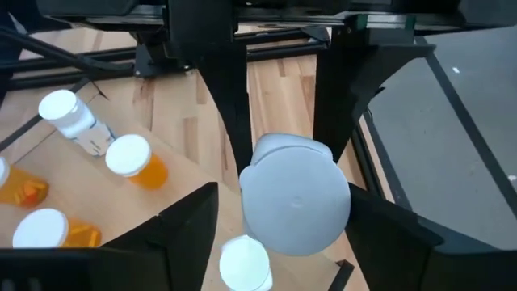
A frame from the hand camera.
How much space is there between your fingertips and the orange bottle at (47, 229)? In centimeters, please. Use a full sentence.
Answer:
The straight-line distance between the gripper tips and the orange bottle at (47, 229) is 24.5 cm.
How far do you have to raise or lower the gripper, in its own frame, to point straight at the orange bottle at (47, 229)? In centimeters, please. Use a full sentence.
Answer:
For the arm to point straight at the orange bottle at (47, 229), its up/down shift in the gripper frame is 9.8 cm down.
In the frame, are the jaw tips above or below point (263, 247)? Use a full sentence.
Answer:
The jaw tips appear above point (263, 247) in the frame.
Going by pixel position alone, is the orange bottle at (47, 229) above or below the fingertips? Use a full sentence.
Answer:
In the frame, the orange bottle at (47, 229) is below the fingertips.
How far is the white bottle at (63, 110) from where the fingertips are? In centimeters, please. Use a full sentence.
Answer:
The straight-line distance between the gripper tips and the white bottle at (63, 110) is 27.6 cm.
